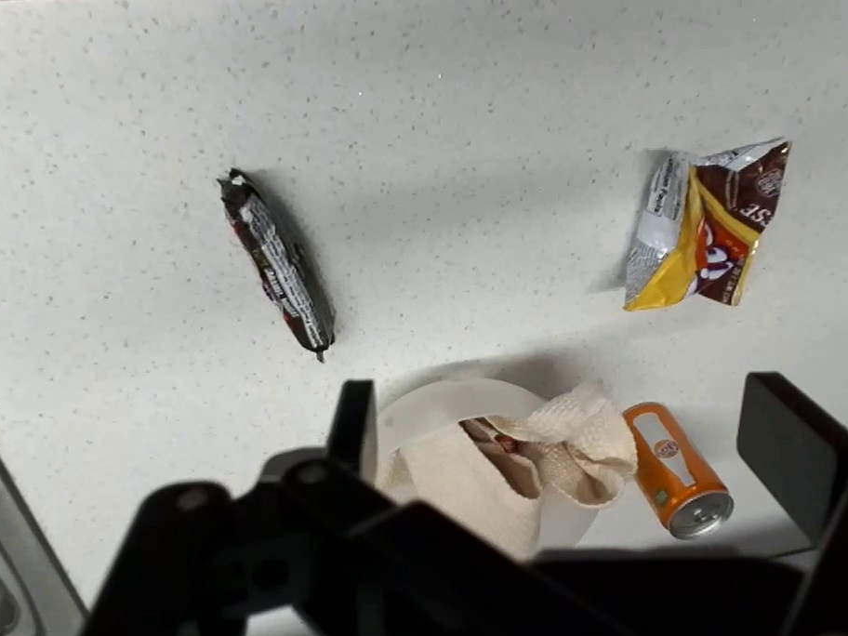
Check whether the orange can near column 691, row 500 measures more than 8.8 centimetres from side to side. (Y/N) N
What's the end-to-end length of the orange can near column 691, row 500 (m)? It comes to about 0.112 metres.
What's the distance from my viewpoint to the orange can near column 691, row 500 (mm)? Approximately 505 millimetres.
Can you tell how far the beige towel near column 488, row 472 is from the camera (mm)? That's 450 millimetres.
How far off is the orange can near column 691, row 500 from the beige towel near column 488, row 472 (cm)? It comes to 16.8 centimetres.
